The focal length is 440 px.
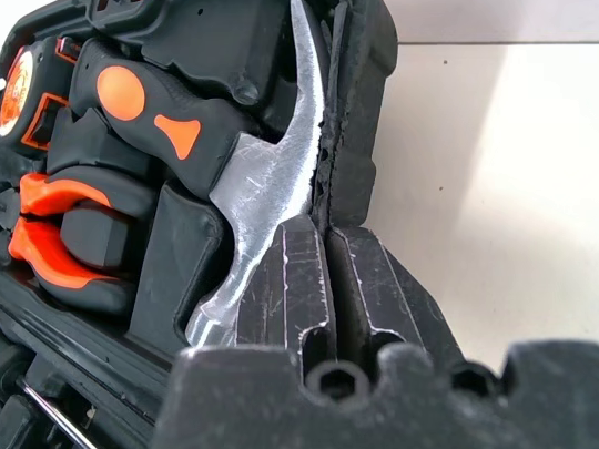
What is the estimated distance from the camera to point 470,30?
14.9cm

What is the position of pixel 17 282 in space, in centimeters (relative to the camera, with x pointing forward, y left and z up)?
(18.1, 11.8, -2.4)

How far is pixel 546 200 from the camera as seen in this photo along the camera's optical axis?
120mm

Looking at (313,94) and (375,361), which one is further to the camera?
(313,94)

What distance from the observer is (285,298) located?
0.221 ft

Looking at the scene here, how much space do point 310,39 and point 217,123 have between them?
0.035 meters

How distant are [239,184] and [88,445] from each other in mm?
96

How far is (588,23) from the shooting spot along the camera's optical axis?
0.427 feet

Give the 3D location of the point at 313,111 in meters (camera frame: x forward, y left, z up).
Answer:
(0.103, -0.003, 0.027)

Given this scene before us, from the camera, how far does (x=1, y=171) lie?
221 millimetres

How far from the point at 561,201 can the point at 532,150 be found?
0.017 metres

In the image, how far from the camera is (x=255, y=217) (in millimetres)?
112

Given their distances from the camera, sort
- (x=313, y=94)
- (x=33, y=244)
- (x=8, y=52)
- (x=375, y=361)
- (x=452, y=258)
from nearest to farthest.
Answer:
(x=375, y=361) < (x=313, y=94) < (x=452, y=258) < (x=33, y=244) < (x=8, y=52)

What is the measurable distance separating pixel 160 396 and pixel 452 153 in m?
0.112

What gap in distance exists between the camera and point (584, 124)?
12.2 centimetres

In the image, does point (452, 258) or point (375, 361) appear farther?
point (452, 258)

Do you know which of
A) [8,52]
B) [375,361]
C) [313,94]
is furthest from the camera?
[8,52]

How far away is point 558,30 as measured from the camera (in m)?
0.134

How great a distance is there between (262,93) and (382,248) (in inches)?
2.55

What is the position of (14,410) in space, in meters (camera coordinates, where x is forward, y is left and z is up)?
(0.163, 0.108, -0.071)

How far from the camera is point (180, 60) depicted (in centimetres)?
15.1

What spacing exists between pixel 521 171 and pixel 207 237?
0.296 ft

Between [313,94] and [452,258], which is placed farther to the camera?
[452,258]
